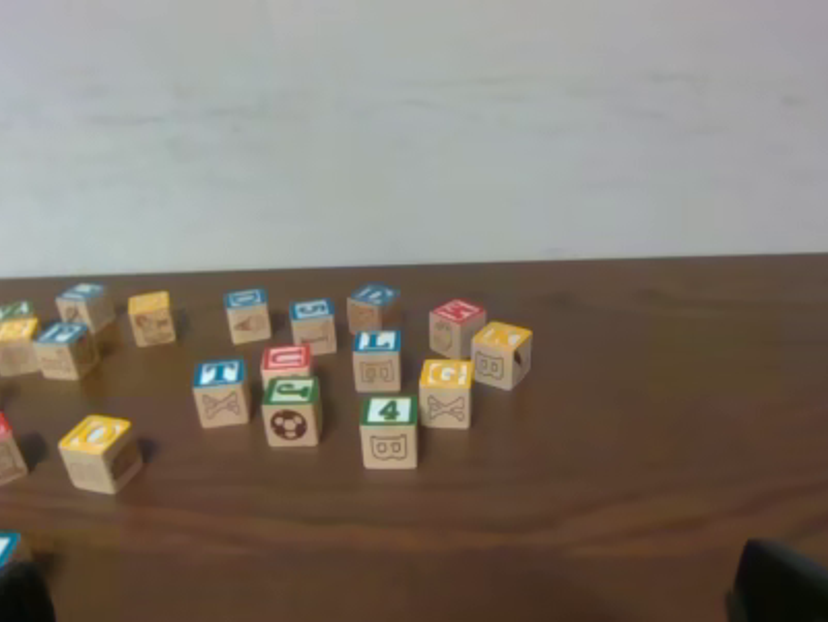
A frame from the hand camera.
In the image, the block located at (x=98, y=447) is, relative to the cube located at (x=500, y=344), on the left.
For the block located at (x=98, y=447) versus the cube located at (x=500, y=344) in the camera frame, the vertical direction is down.
